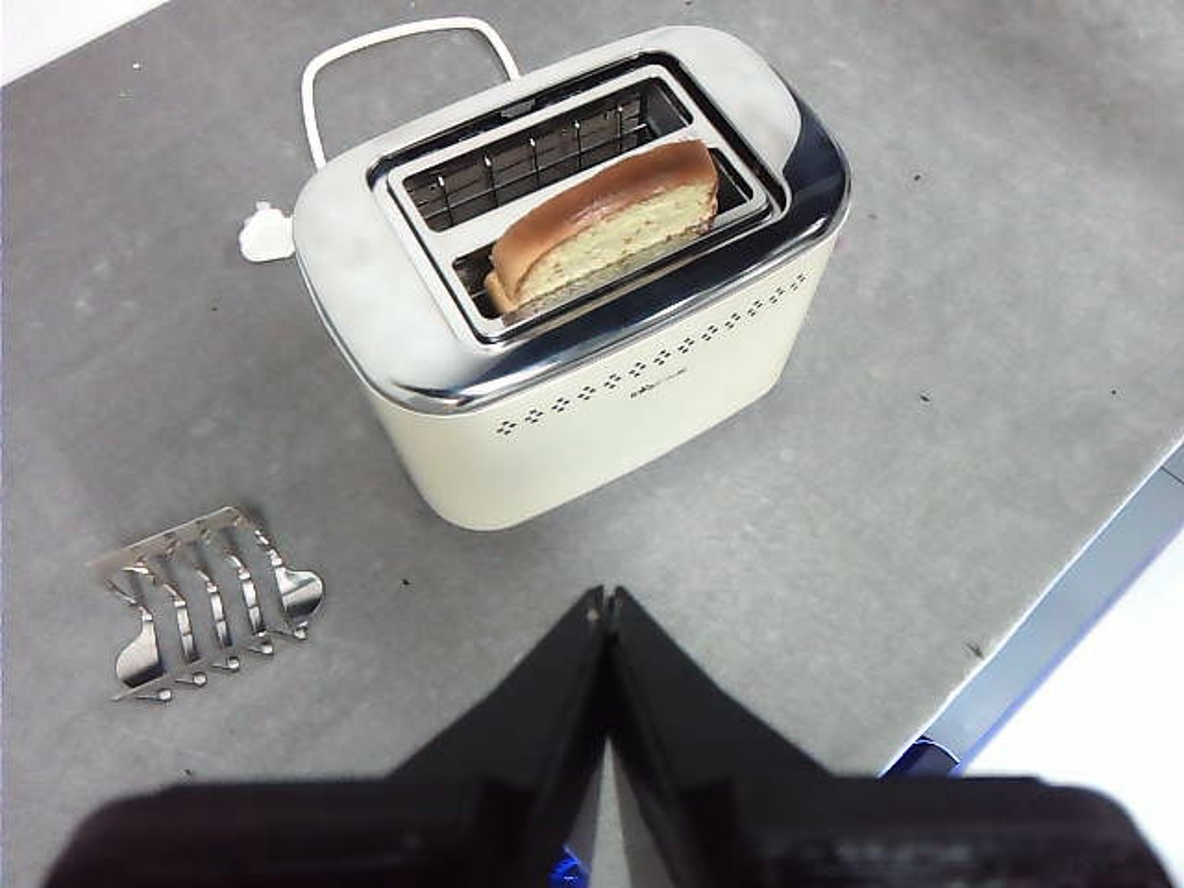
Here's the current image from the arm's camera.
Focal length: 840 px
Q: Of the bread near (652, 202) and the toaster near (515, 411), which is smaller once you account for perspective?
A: the bread
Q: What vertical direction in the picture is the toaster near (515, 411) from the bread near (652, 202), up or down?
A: down
